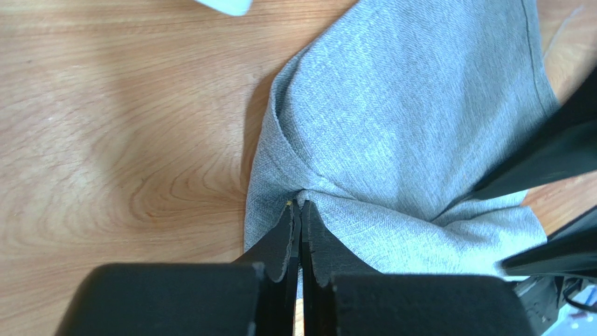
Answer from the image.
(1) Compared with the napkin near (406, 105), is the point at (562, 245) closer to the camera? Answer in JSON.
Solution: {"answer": true}
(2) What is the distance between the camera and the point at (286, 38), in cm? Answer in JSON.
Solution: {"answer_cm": 13.5}
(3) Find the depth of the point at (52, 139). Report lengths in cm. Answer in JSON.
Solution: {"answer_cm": 10.4}
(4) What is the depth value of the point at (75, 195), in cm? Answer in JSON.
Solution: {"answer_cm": 11.2}
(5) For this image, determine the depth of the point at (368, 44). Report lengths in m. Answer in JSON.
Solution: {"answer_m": 0.156}
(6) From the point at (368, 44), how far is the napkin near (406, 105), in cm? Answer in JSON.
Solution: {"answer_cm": 4.4}
